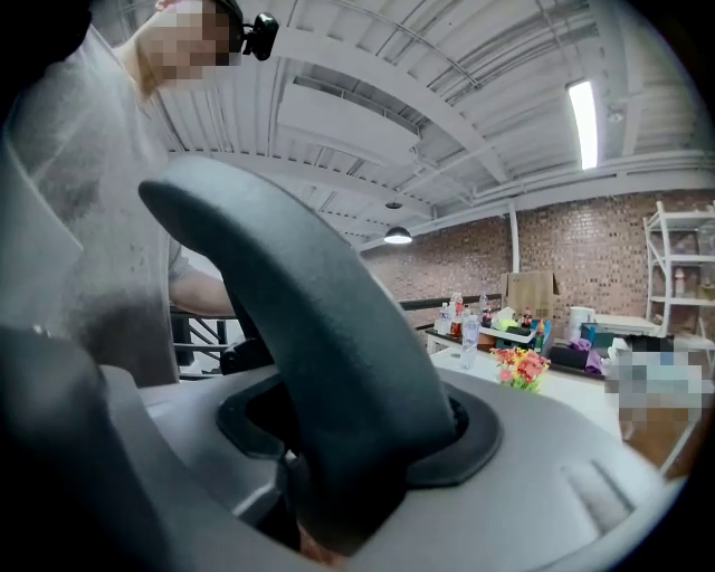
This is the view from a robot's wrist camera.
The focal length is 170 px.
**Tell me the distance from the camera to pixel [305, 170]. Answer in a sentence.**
I'd say 2.41 meters.

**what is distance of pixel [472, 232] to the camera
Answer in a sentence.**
That's 3.01 meters.

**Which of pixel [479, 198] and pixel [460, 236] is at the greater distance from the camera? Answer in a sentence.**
Pixel [460, 236] is deeper.

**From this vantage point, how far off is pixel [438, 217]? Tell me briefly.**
3.80 meters, roughly.

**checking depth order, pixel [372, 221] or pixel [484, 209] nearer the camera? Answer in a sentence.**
That's pixel [484, 209].

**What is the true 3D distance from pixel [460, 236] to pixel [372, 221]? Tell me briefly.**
2.79 meters or so.

